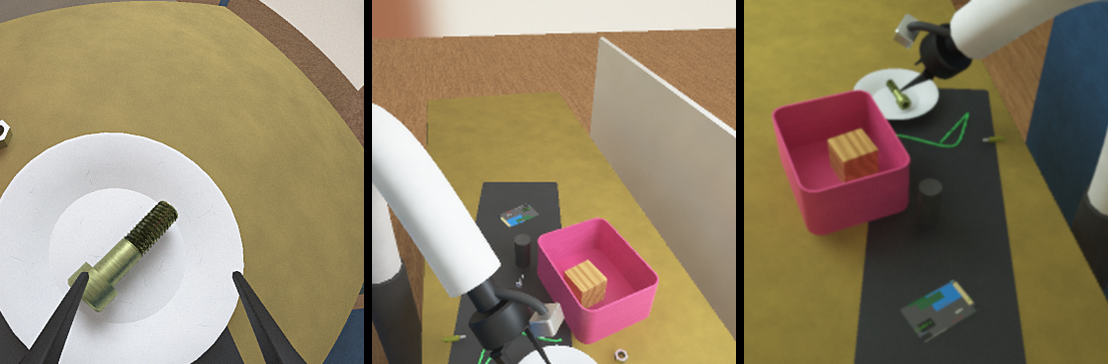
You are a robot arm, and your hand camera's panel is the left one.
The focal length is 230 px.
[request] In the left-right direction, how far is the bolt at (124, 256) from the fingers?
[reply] left by 1.9 centimetres
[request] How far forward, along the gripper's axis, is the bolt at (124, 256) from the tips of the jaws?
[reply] about 2.4 centimetres
